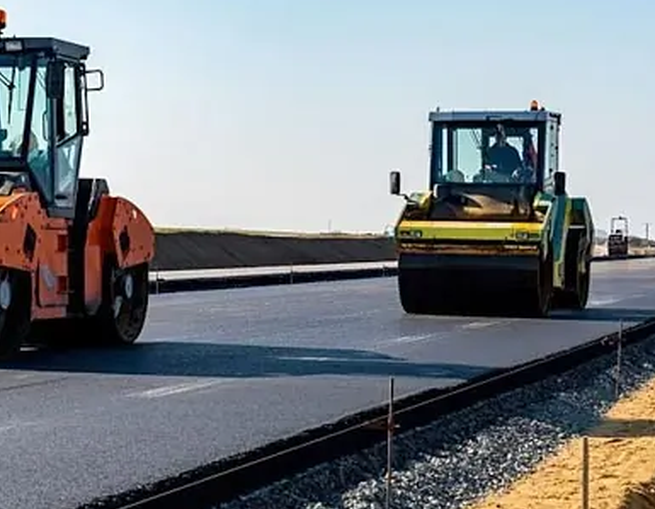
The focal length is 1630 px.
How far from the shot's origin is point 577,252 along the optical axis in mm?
26950

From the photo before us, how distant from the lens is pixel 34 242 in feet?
50.7

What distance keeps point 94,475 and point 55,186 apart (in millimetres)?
7618

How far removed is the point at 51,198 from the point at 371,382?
4044mm

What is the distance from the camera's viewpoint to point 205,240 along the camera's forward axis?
6139cm

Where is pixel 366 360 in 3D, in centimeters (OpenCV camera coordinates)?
(40, 107, 1650)

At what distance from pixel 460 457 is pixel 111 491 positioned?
12.7 ft

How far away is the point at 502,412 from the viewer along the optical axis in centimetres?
1394

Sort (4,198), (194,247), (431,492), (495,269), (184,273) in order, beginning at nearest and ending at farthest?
(431,492)
(4,198)
(495,269)
(184,273)
(194,247)

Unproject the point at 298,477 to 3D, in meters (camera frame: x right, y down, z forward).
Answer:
(-0.18, 1.36, 9.93)

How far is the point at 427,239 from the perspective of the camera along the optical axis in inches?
917

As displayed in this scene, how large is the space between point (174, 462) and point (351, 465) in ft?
4.80

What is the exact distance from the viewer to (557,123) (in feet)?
81.9

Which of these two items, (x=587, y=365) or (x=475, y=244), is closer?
(x=587, y=365)

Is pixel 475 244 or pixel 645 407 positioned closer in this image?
pixel 645 407

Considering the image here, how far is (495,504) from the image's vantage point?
34.4 feet

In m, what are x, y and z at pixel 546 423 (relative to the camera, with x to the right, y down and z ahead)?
(1.89, 1.45, 14.08)

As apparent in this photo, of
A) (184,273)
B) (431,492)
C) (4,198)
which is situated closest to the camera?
(431,492)

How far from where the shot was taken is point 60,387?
13226mm

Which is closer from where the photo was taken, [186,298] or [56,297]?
[56,297]

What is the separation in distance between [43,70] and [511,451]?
6.51 meters

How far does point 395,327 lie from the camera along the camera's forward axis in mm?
21367

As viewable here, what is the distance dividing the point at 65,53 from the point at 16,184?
1576 millimetres
